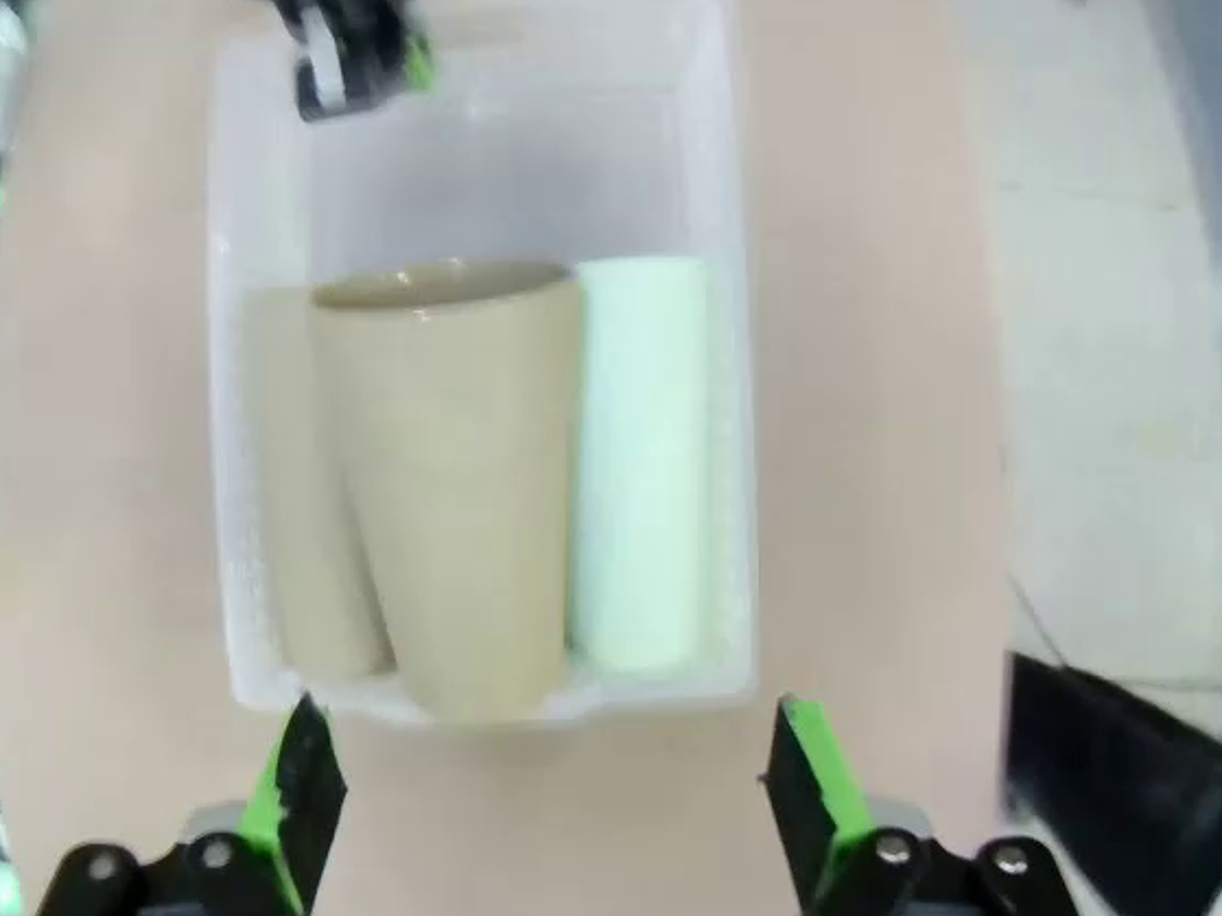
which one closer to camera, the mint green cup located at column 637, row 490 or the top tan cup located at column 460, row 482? Pretty sure it's the top tan cup.
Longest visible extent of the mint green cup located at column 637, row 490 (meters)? About 0.159 m, I think.
